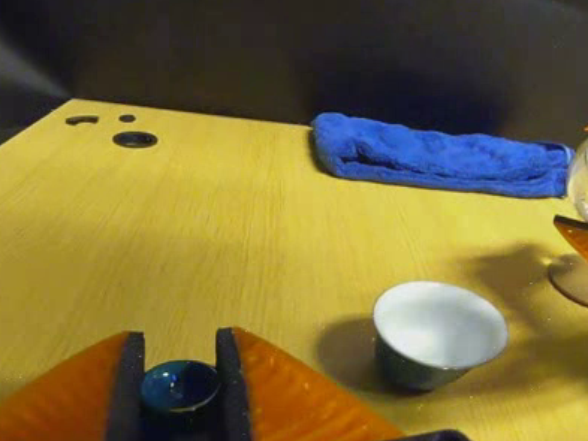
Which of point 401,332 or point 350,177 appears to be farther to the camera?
point 350,177

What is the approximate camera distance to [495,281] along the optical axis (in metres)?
0.377

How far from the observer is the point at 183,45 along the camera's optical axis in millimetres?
560

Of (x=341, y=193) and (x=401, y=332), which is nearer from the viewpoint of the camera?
(x=401, y=332)

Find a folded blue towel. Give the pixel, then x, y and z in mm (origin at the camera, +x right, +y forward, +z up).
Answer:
(439,156), at (186, 585, 83)

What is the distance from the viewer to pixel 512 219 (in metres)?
0.490

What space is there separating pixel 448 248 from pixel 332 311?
0.153 m

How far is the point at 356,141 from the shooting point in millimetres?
538

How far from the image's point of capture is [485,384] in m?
0.270

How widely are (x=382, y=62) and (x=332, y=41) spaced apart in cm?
7.4

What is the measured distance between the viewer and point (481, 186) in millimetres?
541

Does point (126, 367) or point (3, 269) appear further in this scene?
point (3, 269)

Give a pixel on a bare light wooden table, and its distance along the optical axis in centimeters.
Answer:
(50, 242), 32.7 centimeters

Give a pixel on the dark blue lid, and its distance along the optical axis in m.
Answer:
(178, 389), 0.118 m

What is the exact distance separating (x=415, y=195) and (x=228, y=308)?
291 millimetres

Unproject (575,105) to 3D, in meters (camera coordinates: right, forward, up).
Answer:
(0.447, 0.634, 0.163)

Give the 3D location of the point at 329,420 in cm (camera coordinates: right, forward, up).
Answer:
(1.1, 10.2, -5.3)

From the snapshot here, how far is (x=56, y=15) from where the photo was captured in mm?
512

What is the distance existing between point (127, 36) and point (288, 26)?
210 millimetres

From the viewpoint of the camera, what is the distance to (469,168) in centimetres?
56.4
